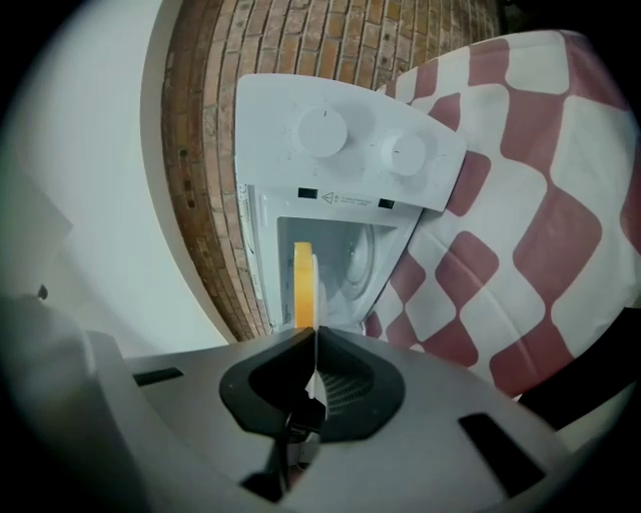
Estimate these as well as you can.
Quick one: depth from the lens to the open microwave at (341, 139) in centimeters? 10.3 cm.
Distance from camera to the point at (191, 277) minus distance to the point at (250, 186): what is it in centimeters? 42.5 cm.
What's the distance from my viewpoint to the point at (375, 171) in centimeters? 12.4 cm.
